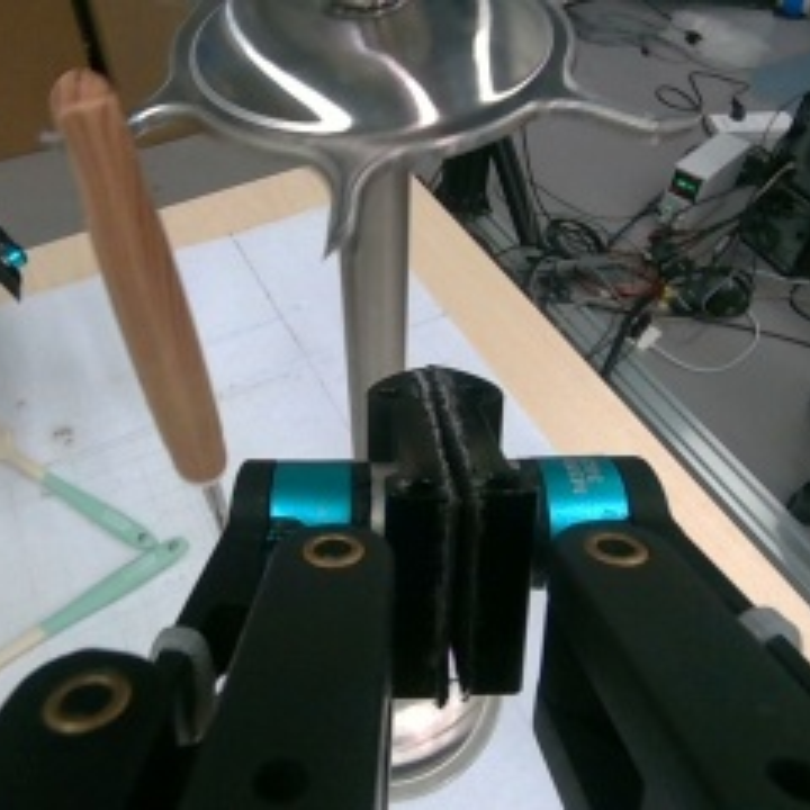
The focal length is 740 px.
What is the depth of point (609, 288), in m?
1.553
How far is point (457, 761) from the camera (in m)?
0.418
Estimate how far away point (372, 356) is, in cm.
22.3
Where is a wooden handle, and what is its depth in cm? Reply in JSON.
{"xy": [89, 119], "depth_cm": 13.4}
